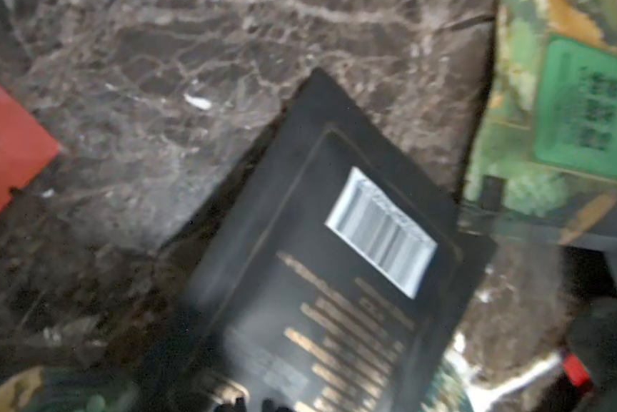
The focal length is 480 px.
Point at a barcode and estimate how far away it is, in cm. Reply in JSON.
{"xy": [373, 226], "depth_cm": 12.5}
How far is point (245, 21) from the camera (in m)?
0.11
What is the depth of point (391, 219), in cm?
12.8
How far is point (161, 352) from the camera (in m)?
0.10
